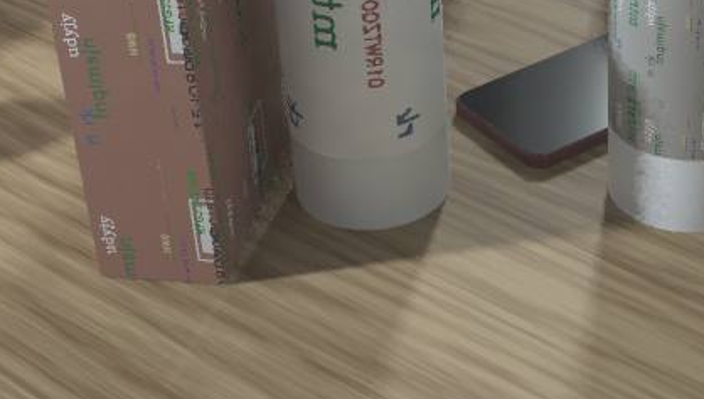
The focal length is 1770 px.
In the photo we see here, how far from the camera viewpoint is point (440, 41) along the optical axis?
2.637ft

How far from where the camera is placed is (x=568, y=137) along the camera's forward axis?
0.87 m

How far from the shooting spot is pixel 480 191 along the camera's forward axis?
33.51 inches

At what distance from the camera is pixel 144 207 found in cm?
78.9

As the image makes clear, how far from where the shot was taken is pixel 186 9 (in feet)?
2.38

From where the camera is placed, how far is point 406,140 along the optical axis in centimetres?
80.9

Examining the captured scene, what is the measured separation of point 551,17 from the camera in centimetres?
98.2

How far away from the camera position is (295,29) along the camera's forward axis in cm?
78.3
